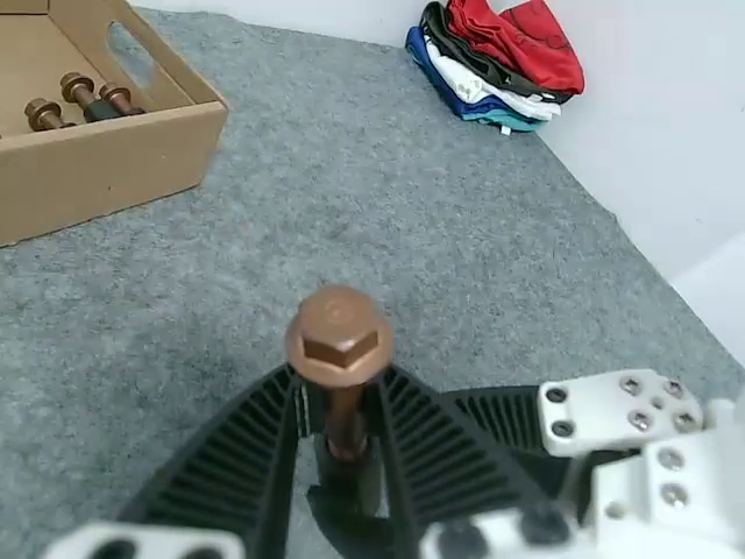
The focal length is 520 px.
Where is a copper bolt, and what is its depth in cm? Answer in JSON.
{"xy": [340, 337], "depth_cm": 9.9}
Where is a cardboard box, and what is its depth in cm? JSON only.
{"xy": [65, 177], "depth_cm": 26.4}
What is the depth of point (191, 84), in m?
0.327
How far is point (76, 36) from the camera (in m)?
0.374
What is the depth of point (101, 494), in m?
0.224
